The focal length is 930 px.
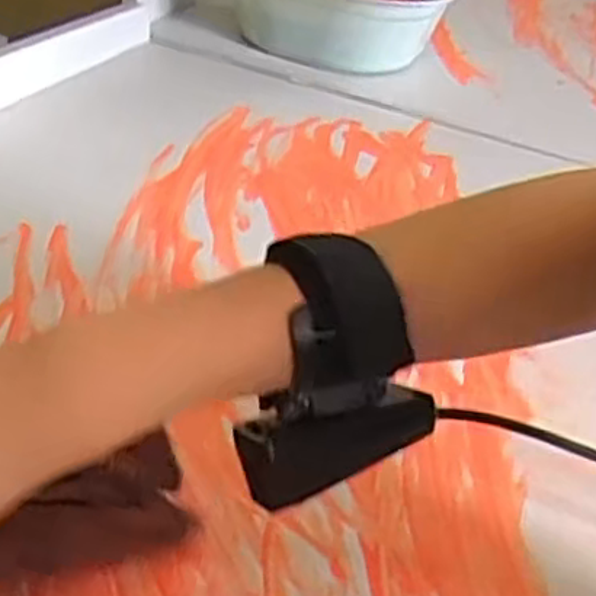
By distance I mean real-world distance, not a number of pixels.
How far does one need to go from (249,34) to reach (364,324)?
2.003 feet

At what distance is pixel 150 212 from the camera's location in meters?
0.59

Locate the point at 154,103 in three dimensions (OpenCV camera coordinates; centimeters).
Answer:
(-12.5, -17.0, 80.6)

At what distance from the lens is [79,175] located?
0.73 metres

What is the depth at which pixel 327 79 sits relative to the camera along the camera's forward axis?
83.7 centimetres

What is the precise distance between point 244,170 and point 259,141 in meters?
0.06

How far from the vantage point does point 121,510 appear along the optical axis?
35.3 cm

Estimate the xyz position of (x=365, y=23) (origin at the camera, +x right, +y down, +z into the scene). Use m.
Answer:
(0.058, -0.236, 0.790)

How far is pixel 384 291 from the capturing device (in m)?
0.30

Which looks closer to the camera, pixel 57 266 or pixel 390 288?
pixel 390 288

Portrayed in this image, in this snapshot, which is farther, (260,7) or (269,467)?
(260,7)

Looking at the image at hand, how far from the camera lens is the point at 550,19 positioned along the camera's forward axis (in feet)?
3.65

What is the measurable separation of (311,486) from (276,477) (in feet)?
0.04

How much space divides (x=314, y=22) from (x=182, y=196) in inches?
10.72

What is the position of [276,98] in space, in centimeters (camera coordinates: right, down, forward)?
(-1.8, -17.4, 80.2)

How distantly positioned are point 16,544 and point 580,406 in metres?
0.28

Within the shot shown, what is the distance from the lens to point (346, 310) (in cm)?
29.4

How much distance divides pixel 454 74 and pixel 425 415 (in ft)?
1.97

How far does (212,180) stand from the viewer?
2.076 feet

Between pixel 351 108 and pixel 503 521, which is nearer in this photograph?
pixel 503 521

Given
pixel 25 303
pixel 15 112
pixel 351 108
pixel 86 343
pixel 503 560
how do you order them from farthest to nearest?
1. pixel 351 108
2. pixel 15 112
3. pixel 25 303
4. pixel 503 560
5. pixel 86 343

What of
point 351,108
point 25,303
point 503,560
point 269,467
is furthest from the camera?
point 351,108

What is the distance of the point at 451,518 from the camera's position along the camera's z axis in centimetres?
40.8
